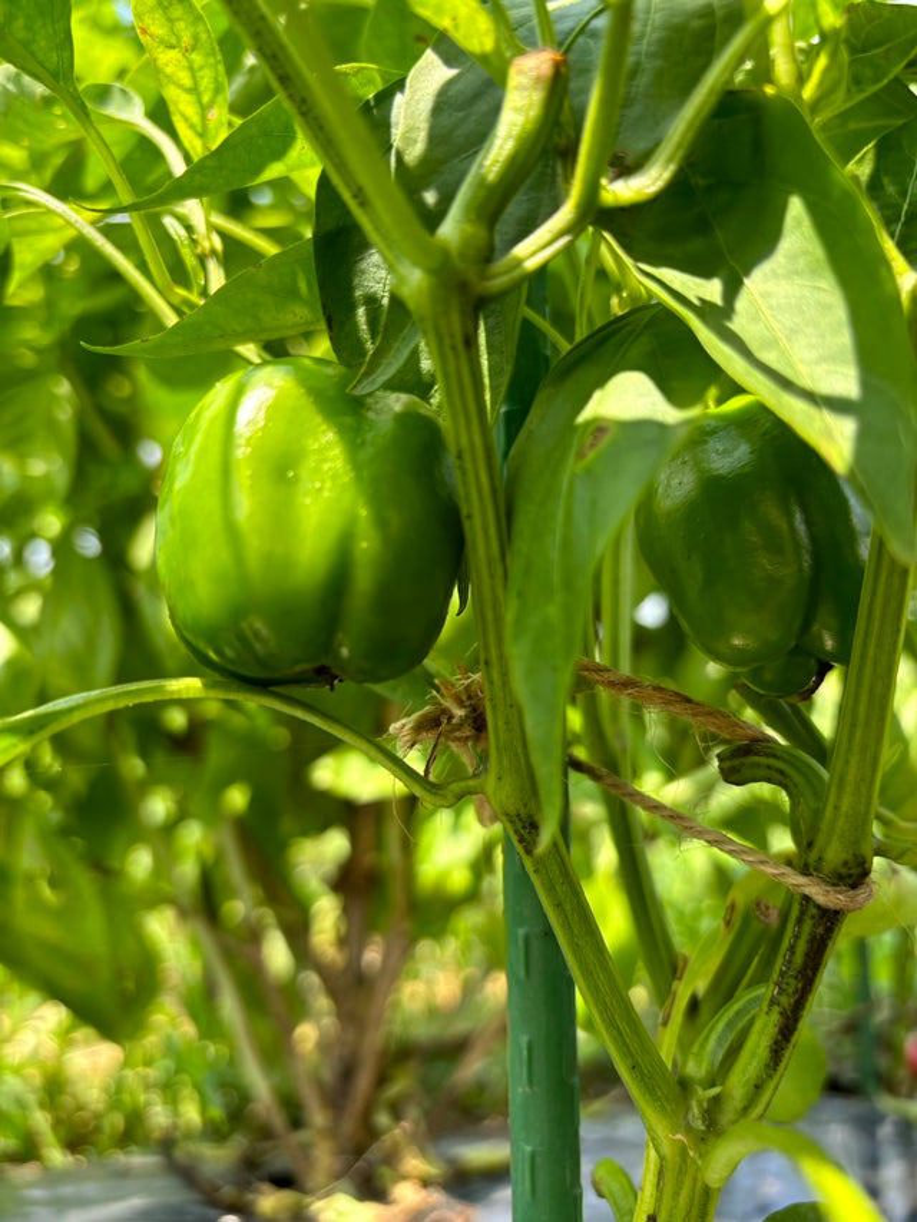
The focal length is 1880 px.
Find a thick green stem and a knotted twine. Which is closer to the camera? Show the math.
Thick green stem: pixel (505, 709), depth ≈ 42.5 cm
Knotted twine: pixel (718, 722), depth ≈ 46.9 cm
Comparison: 42.5 < 46.9
Answer: thick green stem
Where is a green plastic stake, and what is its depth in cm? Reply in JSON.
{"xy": [540, 1057], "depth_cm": 54.3}
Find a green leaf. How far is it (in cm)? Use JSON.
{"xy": [589, 499], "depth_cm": 37.3}
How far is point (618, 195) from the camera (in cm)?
40.9
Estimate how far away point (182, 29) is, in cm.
51.7
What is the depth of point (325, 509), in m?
0.45
